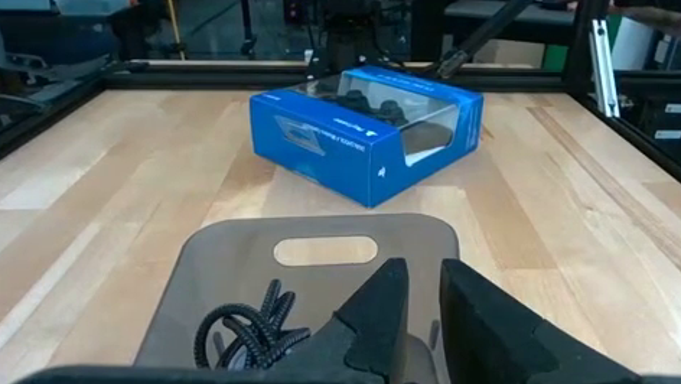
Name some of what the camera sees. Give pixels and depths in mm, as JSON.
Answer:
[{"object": "blue retail box", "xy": [365, 136], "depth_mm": 410}]

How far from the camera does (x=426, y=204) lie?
16.94 inches

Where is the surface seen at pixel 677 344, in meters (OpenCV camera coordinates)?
(0.212, 0.096, 0.274)

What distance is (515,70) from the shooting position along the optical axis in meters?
0.771

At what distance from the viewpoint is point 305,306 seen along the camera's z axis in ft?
0.937

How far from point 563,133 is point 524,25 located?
20.53 inches

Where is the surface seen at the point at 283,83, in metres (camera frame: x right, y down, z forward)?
(-0.088, -0.172, 0.749)

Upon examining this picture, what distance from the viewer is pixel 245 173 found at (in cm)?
48.9

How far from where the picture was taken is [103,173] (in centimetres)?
49.3

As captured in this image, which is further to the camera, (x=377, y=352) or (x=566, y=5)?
(x=566, y=5)

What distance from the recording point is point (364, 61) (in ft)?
2.272

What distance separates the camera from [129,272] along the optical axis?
1.159 ft

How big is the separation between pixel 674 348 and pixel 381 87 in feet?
1.225

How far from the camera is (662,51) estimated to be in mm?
2877

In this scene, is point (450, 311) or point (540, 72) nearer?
point (450, 311)

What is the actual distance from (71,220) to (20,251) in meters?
0.047

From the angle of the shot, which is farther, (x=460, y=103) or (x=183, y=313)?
(x=460, y=103)

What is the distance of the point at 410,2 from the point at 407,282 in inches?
43.72
